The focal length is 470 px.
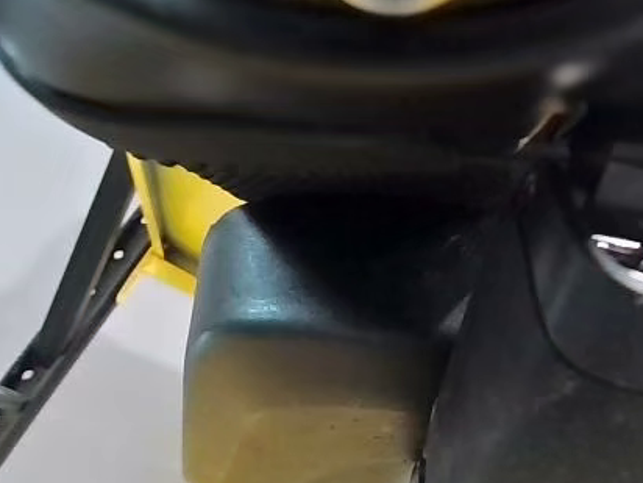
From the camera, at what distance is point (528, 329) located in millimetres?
61

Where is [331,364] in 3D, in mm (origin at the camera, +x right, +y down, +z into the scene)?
(2, 21, 80)

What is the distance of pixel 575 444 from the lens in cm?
5.9

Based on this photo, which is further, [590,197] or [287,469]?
[287,469]

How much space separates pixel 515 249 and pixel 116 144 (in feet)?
0.187

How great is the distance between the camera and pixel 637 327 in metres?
0.052

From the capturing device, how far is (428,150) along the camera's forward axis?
0.066 meters

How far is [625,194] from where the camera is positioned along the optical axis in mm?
55

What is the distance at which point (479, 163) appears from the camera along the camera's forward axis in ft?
0.220

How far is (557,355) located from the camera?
0.058 metres

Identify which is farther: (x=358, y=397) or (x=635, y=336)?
(x=358, y=397)

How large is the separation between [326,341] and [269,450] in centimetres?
2.8

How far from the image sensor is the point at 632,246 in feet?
0.183

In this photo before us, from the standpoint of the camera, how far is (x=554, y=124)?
0.059 meters

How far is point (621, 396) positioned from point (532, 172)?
0.033m

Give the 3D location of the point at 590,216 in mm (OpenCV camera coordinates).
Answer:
(35, -3, 57)

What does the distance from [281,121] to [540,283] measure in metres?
0.040

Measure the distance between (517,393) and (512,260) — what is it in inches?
0.75

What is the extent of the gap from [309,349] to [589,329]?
0.045 metres

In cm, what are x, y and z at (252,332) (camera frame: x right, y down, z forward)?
(-1.1, 1.5, 8.2)
